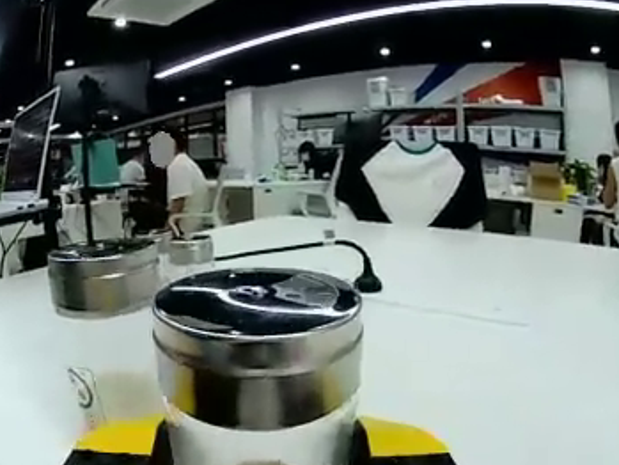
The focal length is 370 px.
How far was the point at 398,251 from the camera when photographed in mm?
713

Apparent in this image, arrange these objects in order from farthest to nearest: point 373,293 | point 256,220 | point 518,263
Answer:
point 256,220 → point 518,263 → point 373,293

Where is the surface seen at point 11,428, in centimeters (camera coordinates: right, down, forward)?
(-19.2, 12.9, 16.1)

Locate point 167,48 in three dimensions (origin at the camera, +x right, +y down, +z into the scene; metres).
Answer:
(-1.872, -2.576, 4.457)

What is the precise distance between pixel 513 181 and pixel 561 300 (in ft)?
9.159

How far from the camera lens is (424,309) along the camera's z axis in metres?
0.403

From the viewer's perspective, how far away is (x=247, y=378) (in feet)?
0.238

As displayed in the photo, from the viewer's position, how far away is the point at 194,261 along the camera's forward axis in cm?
33.8

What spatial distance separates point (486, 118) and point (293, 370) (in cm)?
511.7

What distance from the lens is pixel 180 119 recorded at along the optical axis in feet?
18.834

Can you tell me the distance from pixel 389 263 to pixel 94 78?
192.1cm

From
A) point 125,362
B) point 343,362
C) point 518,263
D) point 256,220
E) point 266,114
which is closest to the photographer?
point 343,362

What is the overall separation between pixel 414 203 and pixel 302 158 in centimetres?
366.0

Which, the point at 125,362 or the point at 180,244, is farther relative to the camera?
the point at 180,244

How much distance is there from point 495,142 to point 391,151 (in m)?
3.788

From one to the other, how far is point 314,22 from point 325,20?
0.125 m

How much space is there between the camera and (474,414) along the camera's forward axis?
21.1cm

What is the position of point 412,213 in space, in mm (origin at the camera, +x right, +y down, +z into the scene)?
(307, -57, 1085)

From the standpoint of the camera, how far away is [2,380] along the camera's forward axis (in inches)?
8.35

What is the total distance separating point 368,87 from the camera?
5.019 meters

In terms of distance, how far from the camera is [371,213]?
3.669 feet

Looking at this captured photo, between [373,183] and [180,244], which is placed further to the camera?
[373,183]

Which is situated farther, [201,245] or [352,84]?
[352,84]
